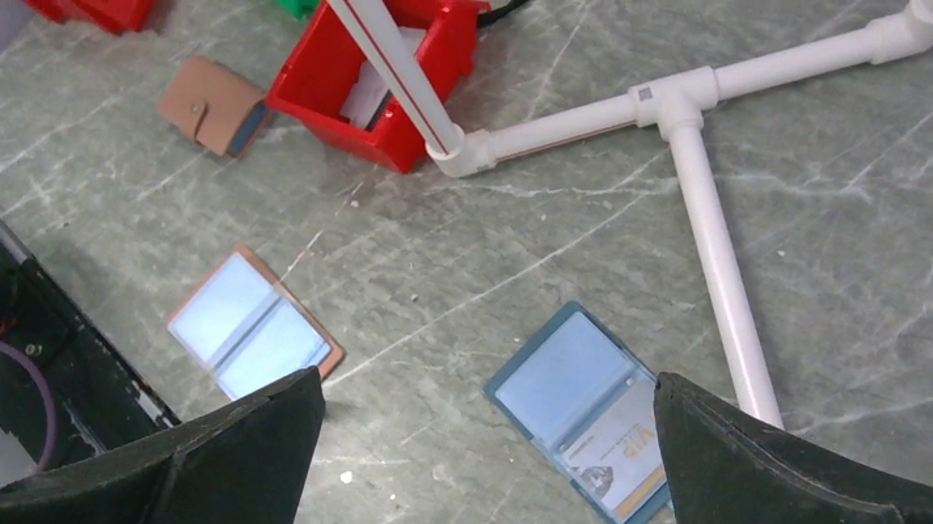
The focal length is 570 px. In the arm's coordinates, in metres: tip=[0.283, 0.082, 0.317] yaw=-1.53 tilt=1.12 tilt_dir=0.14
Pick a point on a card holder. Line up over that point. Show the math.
Card holder: pixel (571, 389)
Where the gripper would land: (583, 427)
Gap right in the image ≈ -0.009 m
Gap up in the image ≈ 0.028 m
Image right, in the arm's axes = (cos(yaw), sin(yaw)) = (cos(-1.53), sin(-1.53)) = (0.041, -0.999)
Image up, in the arm's axes = (-sin(yaw), cos(yaw)) = (0.999, 0.041)
Move = gap right × image right + gap up × image up = -0.009 × (0.041, -0.999) + 0.028 × (0.999, 0.041) = (0.028, 0.010) m
New position = tip + move = (0.283, 0.082) + (0.028, 0.010) = (0.311, 0.092) m
Distance to move = √(0.028² + 0.010²) = 0.030 m
Lined up to begin with (within 0.02 m)? 0.030 ≥ 0.02, so no
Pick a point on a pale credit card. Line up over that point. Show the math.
Pale credit card: pixel (613, 457)
Where the gripper would land: (583, 427)
Gap right in the image ≈ 0.021 m
Gap up in the image ≈ -0.022 m
Image right, in the arm's axes = (cos(yaw), sin(yaw)) = (cos(-1.53), sin(-1.53)) = (0.041, -0.999)
Image up, in the arm's axes = (-sin(yaw), cos(yaw)) = (0.999, 0.041)
Move = gap right × image right + gap up × image up = 0.021 × (0.041, -0.999) + (-0.022) × (0.999, 0.041) = (-0.021, -0.022) m
New position = tip + move = (0.283, 0.082) + (-0.021, -0.022) = (0.262, 0.060) m
Distance to move = √((-0.021)² + (-0.022)²) = 0.030 m
Lined up to begin with (within 0.02 m)? 0.030 ≥ 0.02, so no
